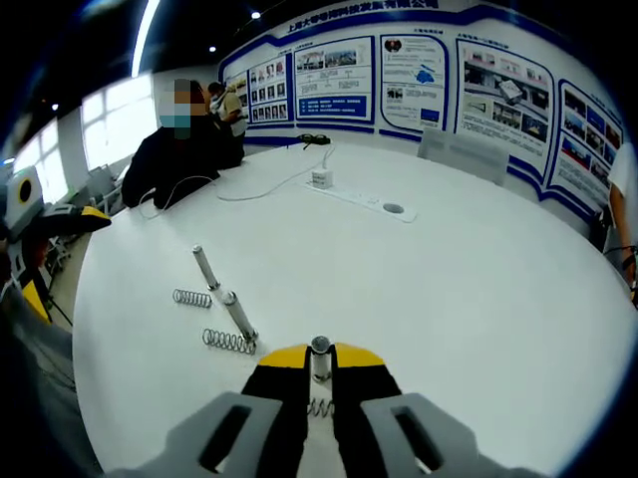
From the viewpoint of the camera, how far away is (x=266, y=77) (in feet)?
7.784

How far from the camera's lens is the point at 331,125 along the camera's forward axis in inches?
88.85

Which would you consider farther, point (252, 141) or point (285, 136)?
point (252, 141)

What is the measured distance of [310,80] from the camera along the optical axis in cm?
202.7

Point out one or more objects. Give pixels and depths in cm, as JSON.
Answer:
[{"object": "table", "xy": [478, 300], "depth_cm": 19.6}]

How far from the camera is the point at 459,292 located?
21.0 centimetres

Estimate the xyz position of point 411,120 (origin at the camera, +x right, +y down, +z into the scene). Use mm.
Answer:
(854, -1214, 1635)

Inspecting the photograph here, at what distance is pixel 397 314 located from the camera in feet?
0.637

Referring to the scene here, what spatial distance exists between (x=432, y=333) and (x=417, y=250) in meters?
0.134

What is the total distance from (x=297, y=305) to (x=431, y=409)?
0.565 ft

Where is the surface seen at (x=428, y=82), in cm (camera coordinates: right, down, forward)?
(95.9, -149.7, 128.5)

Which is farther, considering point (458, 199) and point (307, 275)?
point (458, 199)

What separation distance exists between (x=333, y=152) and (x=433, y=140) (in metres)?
0.478

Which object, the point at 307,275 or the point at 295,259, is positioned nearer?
the point at 307,275

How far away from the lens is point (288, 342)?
17.3 centimetres

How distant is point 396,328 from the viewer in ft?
0.594

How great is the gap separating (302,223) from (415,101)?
6.499 feet

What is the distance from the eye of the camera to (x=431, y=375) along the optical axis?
0.137 metres
